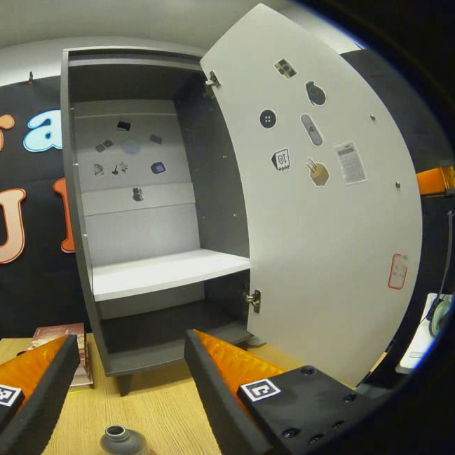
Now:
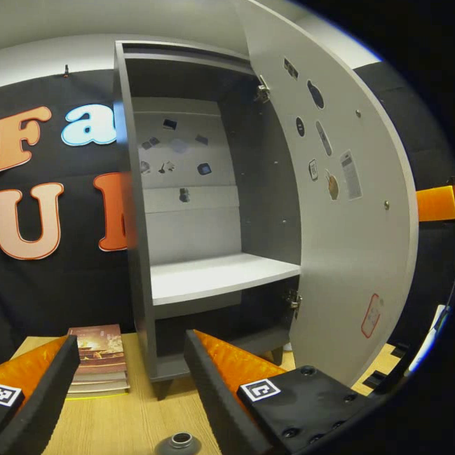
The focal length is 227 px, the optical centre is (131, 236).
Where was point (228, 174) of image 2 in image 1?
[183, 171]
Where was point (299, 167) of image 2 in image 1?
[251, 159]
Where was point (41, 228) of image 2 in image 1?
[6, 233]
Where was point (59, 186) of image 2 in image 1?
[21, 192]
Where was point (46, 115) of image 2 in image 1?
[9, 123]
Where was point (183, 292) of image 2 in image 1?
[123, 288]
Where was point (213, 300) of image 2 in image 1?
[173, 296]
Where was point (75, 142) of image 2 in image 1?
[36, 148]
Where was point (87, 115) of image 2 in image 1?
[48, 121]
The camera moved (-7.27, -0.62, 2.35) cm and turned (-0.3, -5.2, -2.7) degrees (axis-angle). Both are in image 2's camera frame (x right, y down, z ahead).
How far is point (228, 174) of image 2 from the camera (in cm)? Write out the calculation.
Same point in image 1: (183, 171)
Lens distortion: too large to triangulate
Depth by eye ~ 67.2 cm
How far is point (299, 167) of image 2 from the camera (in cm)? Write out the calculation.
Same point in image 1: (251, 159)
Lens distortion: too large to triangulate
Depth by eye ~ 36.2 cm
